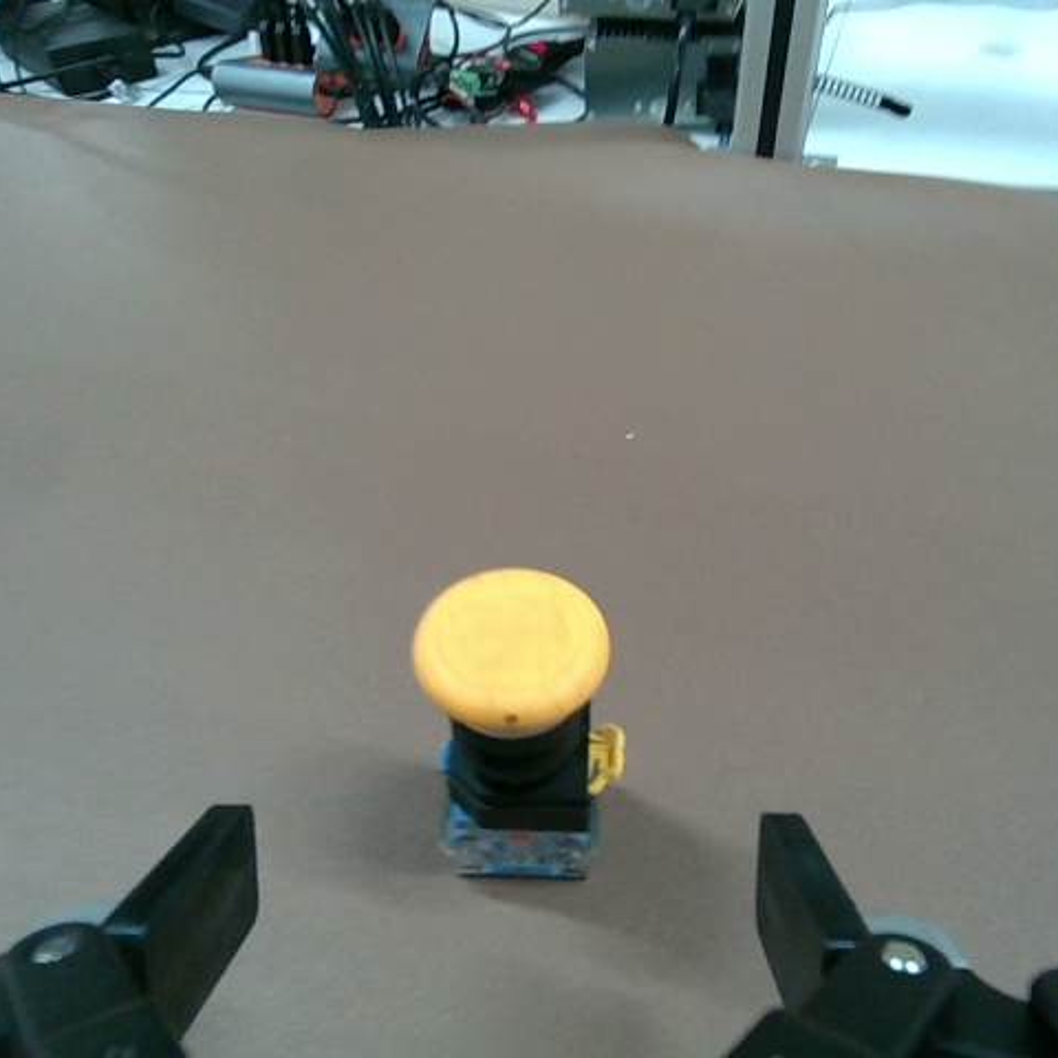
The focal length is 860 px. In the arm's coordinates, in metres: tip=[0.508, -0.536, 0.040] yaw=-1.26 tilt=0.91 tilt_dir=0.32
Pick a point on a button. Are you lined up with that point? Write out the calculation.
Button: pixel (512, 688)
Where the gripper would land, going straight down: (522, 950)
Error right in the picture ~ 0.002 m
Error up in the picture ~ 0.020 m
Picture right, in the arm's axes = (cos(yaw), sin(yaw)) = (cos(-1.26), sin(-1.26)) = (0.306, -0.952)
Picture up, in the arm's axes = (-sin(yaw), cos(yaw)) = (0.952, 0.306)
Move = error right * picture right + error up * picture up = 0.002 * (0.306, -0.952) + 0.020 * (0.952, 0.306) = (0.020, 0.004) m
Target = tip + move = (0.508, -0.536) + (0.020, 0.004) = (0.528, -0.532) m
Length of the move = sqrt(0.020**2 + 0.004**2) = 0.02040 m
Lined up (within 0.02 m)? 0.02040 >= 0.02, so no
